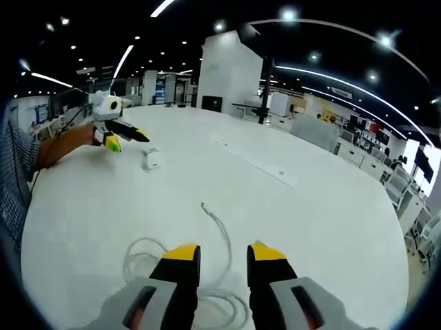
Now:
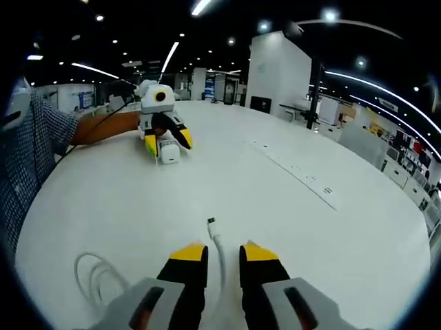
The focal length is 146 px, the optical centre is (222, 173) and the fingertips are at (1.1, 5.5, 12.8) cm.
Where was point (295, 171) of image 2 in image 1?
[257, 163]
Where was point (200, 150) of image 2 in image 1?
[164, 155]
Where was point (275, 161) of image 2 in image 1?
[237, 156]
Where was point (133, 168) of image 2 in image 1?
[103, 180]
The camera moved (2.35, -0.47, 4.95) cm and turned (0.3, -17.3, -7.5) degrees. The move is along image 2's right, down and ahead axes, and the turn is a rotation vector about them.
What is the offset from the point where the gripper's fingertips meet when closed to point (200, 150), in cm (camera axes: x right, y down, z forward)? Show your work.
Same point in image 1: (164, 155)
Lens distortion: too large to triangulate
Depth: about 32.5 cm
Right of the camera = (x - centre x) * depth / focal length = (200 - 222) * 32.5 / 146 = -4.9 cm
Down from the camera = (y - centre y) * depth / focal length = (150 - 173) * 32.5 / 146 = -5.1 cm
Offset = (right, down, depth) - fingertips = (-4.9, -5.1, 32.5) - (1.1, 5.5, 12.8) = (-6.0, -10.6, 19.7) cm
Would closing now pinch that exact spot? no
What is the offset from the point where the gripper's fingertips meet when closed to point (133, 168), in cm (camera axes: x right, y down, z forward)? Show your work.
Same point in image 1: (103, 180)
Lens distortion: too large to triangulate
Depth: about 23.8 cm
Right of the camera: about -16.8 cm
Down from the camera: about -0.9 cm
Offset = (right, down, depth) - fingertips = (-16.8, -0.9, 23.8) - (1.1, 5.5, 12.8) = (-17.9, -6.4, 11.0) cm
Would closing now pinch that exact spot? no
